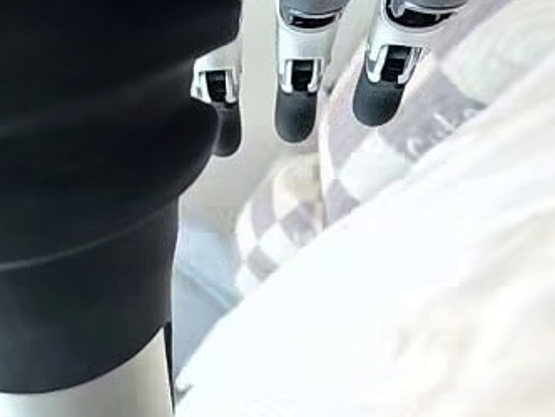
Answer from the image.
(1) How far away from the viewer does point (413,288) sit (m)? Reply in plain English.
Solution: Point (413,288) appears at a camera distance of 0.385m.
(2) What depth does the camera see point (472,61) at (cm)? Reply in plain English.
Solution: In this image, the depth of point (472,61) is roughly 52.5cm.
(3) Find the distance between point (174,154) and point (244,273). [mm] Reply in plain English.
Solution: The estimated distance from point (244,273) to point (174,154) is 1285mm.
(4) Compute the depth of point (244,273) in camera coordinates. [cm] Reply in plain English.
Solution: Relative to the camera, point (244,273) sits at a depth of 133.3cm.
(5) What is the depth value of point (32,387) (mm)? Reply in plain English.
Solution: Along the camera's viewing axis, point (32,387) is 67mm out.
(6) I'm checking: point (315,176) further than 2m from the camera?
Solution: no
